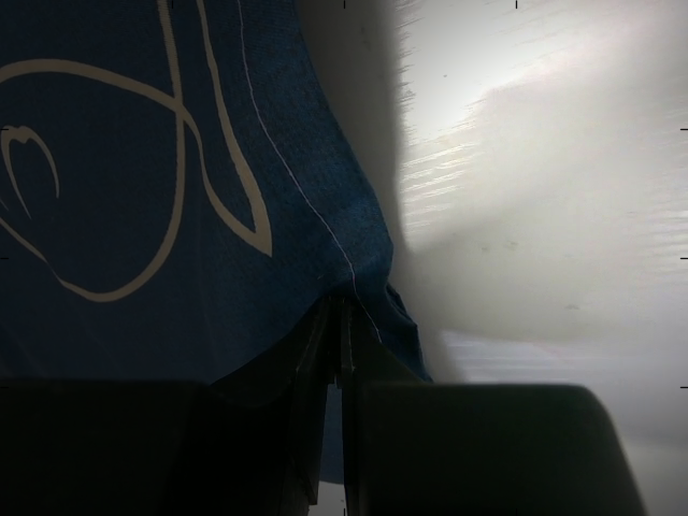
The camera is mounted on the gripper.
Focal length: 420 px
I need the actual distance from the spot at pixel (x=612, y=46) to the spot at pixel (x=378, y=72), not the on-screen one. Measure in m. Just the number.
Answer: 0.050
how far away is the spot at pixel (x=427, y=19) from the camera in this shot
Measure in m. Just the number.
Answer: 0.095
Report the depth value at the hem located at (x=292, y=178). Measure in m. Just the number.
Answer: 0.124
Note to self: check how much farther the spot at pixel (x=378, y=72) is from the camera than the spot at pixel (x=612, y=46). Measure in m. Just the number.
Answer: 0.022
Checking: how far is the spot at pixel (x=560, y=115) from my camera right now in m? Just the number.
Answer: 0.092
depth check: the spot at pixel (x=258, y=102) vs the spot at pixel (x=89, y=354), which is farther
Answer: spot at pixel (x=89, y=354)
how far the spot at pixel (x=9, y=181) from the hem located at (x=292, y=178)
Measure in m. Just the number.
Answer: 0.171
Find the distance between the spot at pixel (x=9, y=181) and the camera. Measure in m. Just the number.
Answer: 0.204
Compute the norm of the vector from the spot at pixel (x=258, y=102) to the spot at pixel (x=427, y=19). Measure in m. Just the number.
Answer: 0.050
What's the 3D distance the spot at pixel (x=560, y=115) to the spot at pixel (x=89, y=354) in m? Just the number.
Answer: 0.275
